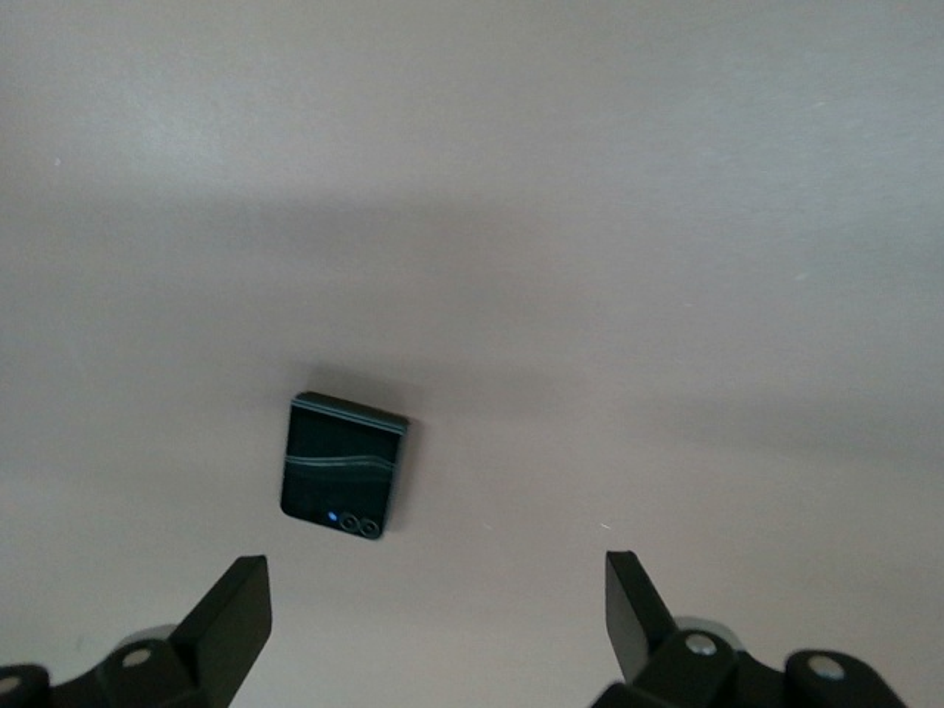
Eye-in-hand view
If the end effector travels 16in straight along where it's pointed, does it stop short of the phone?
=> Nope
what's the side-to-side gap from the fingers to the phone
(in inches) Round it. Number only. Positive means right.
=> -3
